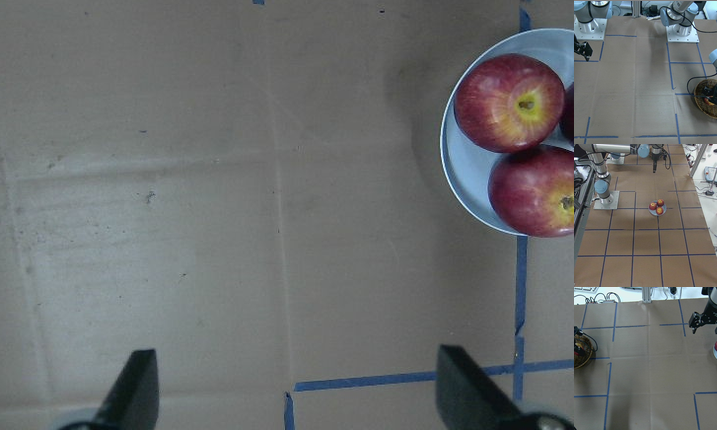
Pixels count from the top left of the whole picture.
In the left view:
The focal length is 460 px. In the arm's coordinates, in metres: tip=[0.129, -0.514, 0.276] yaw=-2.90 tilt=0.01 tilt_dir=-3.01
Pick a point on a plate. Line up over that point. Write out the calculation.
Plate: pixel (461, 170)
Where the gripper would land: (271, 224)
Gap right in the image ≈ 0.175 m
Gap up in the image ≈ 0.050 m
Image right, in the arm's axes = (cos(yaw), sin(yaw)) = (cos(-2.90), sin(-2.90)) = (-0.971, -0.239)
Image up, in the arm's axes = (-sin(yaw), cos(yaw)) = (0.239, -0.971)
Move = gap right × image right + gap up × image up = 0.175 × (-0.971, -0.239) + 0.050 × (0.239, -0.971) = (-0.158, -0.090) m
Target = tip + move = (0.129, -0.514) + (-0.158, -0.090) = (-0.029, -0.604) m
Distance to move = √((-0.158)² + (-0.090)²) = 0.182 m
Lined up to begin with (within 0.02 m)? 0.182 ≥ 0.02, so no
